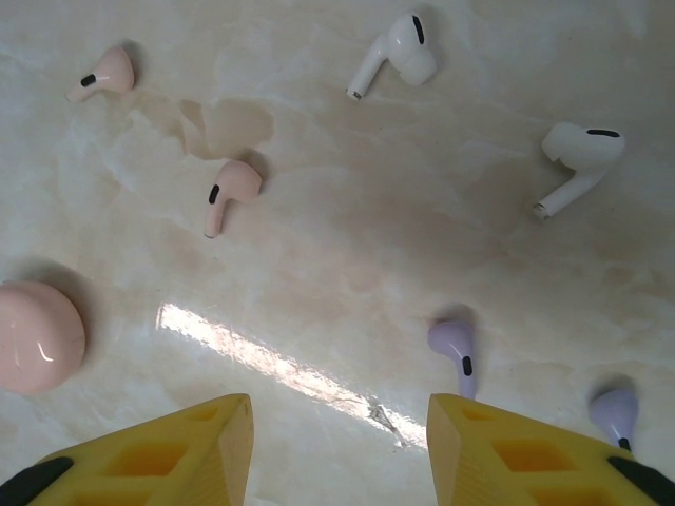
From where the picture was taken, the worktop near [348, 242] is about six inches away.
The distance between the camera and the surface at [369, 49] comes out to six inches.
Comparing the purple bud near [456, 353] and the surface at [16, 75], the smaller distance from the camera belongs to the purple bud near [456, 353].
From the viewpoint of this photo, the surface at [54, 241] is seven inches away.
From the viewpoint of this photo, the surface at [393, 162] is six inches away.
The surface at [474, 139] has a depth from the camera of six inches.
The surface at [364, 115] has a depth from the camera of six inches.
